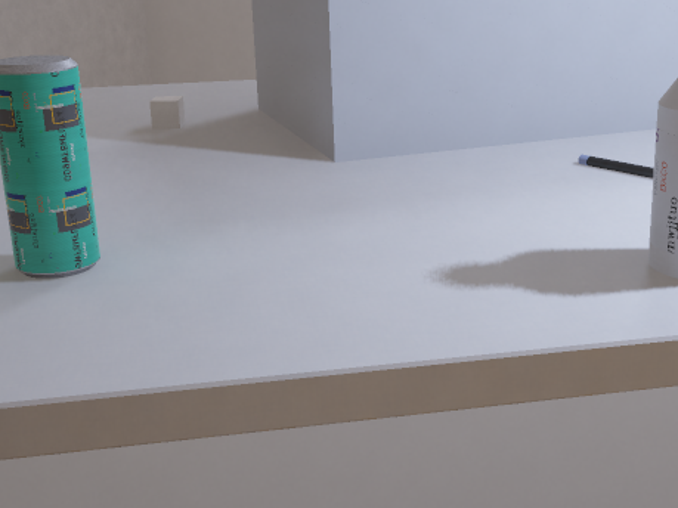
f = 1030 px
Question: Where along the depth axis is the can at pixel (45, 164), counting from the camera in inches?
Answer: I'd estimate 25.0 inches.

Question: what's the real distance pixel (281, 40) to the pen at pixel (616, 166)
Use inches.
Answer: It comes to 15.2 inches.

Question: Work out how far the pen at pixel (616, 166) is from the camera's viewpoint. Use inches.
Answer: About 34.2 inches.

